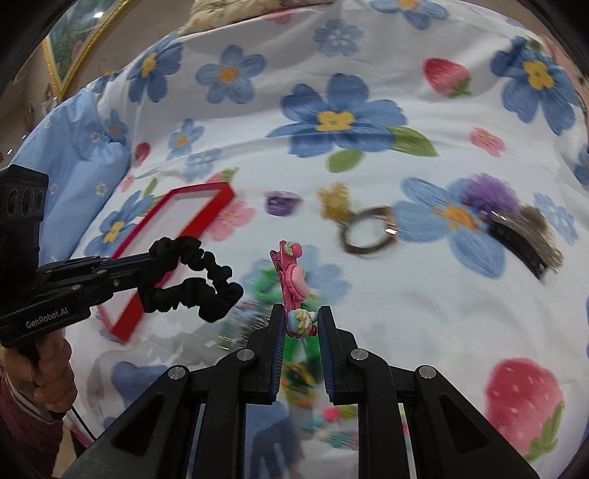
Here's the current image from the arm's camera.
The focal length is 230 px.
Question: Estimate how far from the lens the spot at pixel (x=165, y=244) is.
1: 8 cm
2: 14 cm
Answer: 2

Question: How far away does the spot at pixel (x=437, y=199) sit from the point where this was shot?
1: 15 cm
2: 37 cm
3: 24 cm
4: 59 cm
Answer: 3

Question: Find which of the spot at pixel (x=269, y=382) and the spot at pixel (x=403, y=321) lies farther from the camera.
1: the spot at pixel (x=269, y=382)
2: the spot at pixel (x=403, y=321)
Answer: 2

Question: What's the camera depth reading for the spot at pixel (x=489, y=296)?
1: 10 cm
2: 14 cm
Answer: 2

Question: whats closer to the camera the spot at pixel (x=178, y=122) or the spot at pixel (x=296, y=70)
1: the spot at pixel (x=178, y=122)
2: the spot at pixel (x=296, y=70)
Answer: 2

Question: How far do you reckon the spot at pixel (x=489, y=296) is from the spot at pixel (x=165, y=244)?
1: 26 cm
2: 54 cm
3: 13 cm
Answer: 1

